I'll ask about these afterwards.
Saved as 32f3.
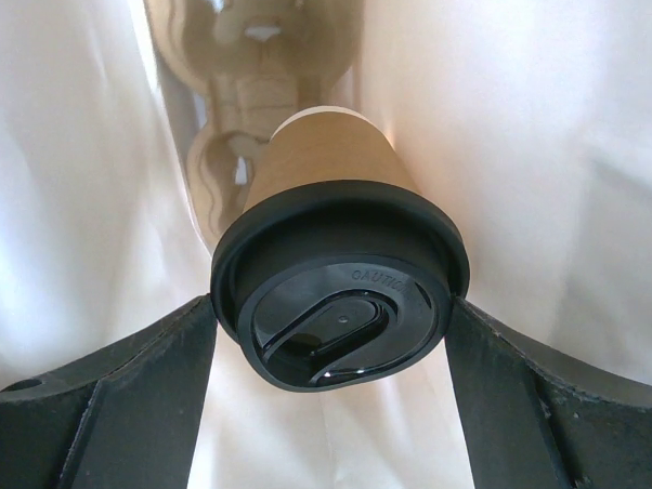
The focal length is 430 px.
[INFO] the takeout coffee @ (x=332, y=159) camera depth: 14.8 cm.
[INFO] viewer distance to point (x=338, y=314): 13.4 cm.
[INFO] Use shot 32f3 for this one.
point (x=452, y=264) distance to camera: 13.7 cm.
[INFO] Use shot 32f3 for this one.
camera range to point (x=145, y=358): 9.2 cm.
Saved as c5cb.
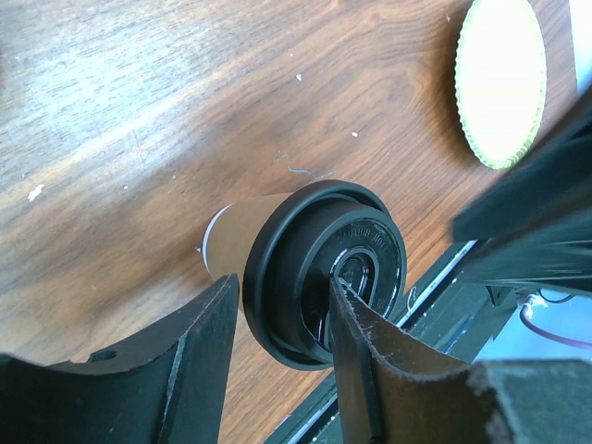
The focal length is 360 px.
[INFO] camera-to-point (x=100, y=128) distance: 18.7 cm.
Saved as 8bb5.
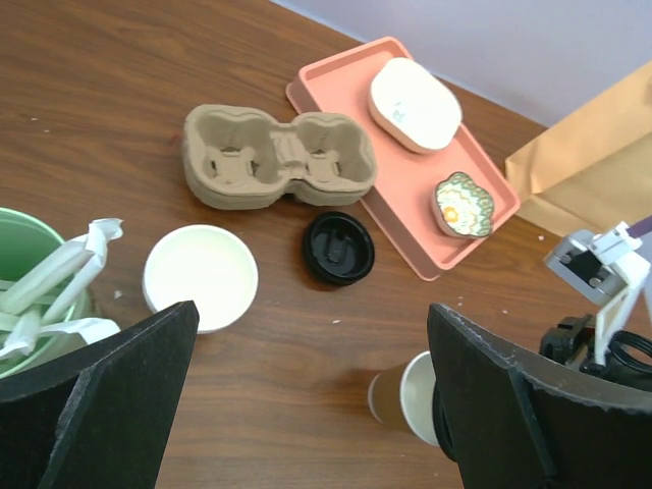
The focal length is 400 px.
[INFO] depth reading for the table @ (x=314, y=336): 45.0 cm.
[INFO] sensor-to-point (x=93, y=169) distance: 41.2 cm.
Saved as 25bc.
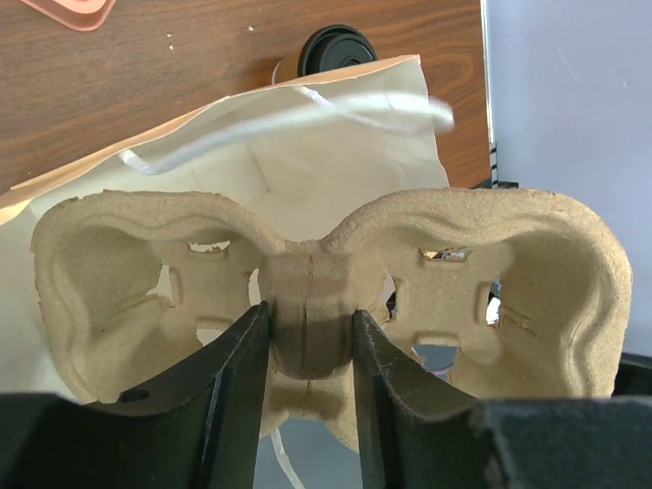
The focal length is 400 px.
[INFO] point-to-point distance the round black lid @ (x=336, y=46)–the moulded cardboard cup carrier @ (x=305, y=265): 28.3 cm.
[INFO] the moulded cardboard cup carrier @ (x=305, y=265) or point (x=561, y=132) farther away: Point (x=561, y=132).
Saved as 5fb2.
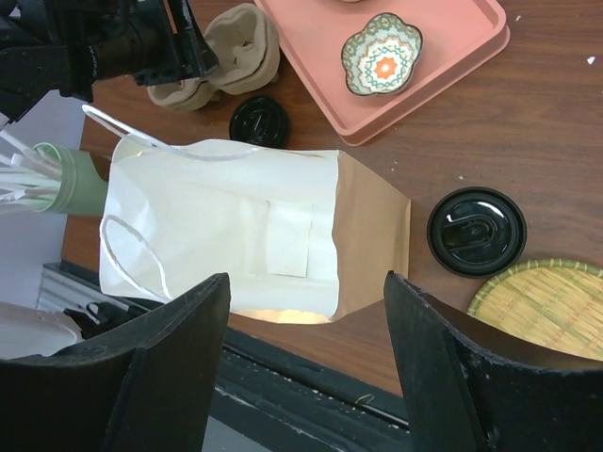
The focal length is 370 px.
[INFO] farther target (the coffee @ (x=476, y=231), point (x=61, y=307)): Point (x=61, y=307).
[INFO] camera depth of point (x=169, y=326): 8.9 cm.
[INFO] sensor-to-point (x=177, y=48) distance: 41.6 cm.
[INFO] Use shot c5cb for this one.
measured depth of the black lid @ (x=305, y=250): 13.9 cm.
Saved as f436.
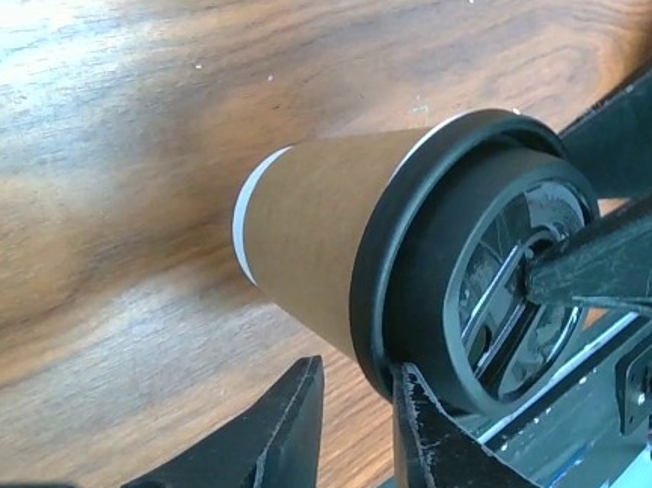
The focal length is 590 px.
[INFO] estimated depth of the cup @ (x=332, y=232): 15.7 cm.
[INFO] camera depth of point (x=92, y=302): 19.2 cm.
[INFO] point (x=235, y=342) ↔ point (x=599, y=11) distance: 27.6 cm.
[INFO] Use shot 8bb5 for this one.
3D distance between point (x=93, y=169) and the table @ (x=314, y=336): 29.6 cm.
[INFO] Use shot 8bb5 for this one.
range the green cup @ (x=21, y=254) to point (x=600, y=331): 37.3 cm.
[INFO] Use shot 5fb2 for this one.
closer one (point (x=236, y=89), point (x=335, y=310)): Point (x=335, y=310).
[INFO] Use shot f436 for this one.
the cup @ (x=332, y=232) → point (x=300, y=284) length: 2.3 cm.
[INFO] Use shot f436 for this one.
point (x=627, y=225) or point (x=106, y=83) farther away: Point (x=106, y=83).
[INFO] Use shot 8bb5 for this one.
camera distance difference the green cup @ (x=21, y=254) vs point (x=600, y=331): 4.6 cm.
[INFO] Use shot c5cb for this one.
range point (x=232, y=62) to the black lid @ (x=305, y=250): 14.6 cm.
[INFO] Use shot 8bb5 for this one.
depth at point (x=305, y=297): 46.1 cm.
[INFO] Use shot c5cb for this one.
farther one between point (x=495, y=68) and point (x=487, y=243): Point (x=495, y=68).
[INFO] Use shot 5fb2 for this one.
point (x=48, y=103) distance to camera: 71.3 cm.
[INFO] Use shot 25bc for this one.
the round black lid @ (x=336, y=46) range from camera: 34.9 cm.
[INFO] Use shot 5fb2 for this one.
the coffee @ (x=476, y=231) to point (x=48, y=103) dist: 79.9 cm.
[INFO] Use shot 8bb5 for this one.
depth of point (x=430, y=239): 55.2 cm.
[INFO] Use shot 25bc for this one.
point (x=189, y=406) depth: 6.1 cm.
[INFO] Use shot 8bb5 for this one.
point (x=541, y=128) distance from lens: 79.8 cm.
